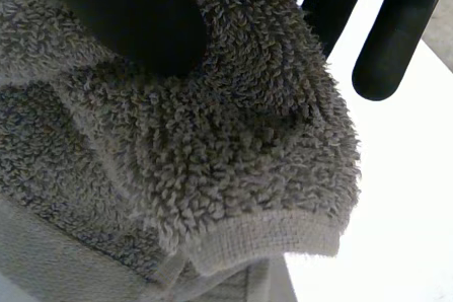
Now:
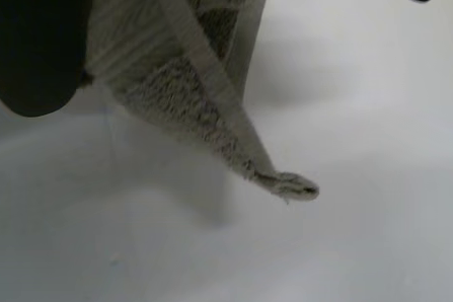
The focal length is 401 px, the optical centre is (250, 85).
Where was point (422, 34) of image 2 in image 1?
[348, 33]
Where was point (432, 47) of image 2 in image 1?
[360, 41]
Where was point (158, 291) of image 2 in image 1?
out of view
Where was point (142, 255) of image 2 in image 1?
out of view
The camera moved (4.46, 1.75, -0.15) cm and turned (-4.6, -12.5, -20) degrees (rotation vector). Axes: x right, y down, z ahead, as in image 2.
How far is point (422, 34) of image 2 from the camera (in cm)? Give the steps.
Same point in image 1: (348, 33)
Lens distortion: small
With the camera's turn undone = (348, 33) rotated by (4.6, 12.5, 20) degrees = (467, 51)
Disparity in x = 467 - 422 = 45 px
Pixels from centre = 467 - 250 = 217 px
Depth = (focal length * move right - pixels from centre * move ahead) / disparity = (401 * 4.46 - 217 * (-0.15)) / 45 = (1788.46 - (-32.55)) / 45 = 1821.01 / 45 = 40.5 cm
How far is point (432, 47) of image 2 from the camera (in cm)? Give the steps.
Same point in image 1: (360, 41)
Lens distortion: small
With the camera's turn undone = (360, 41) rotated by (4.6, 12.5, 20) degrees = (477, 64)
Disparity in x = 477 - 432 = 45 px
Pixels from centre = 477 - 250 = 227 px
Depth = (focal length * move right - pixels from centre * move ahead) / disparity = (401 * 4.46 - 227 * (-0.15)) / 45 = (1788.46 - (-34.05)) / 45 = 1822.51 / 45 = 40.5 cm
